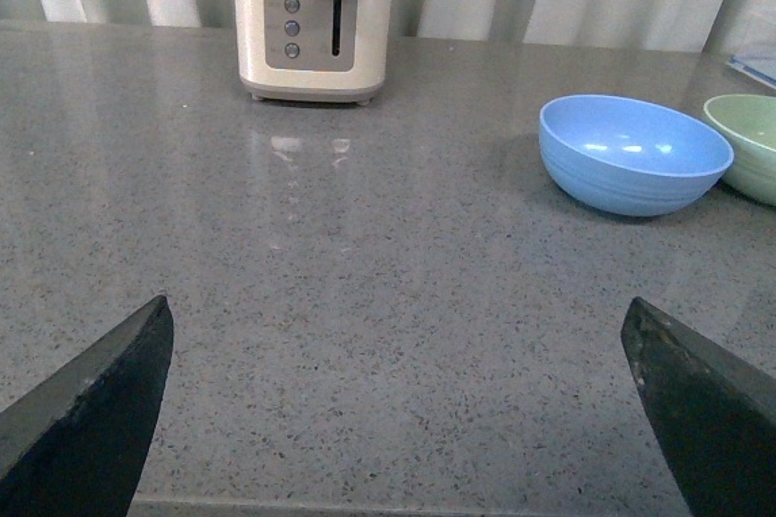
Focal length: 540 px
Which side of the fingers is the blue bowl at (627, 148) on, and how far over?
right by 22.5 cm
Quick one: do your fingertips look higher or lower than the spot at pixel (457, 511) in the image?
higher
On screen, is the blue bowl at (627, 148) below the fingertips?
no
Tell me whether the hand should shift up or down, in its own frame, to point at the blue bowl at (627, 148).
down
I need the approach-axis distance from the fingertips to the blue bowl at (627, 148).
32.6 cm
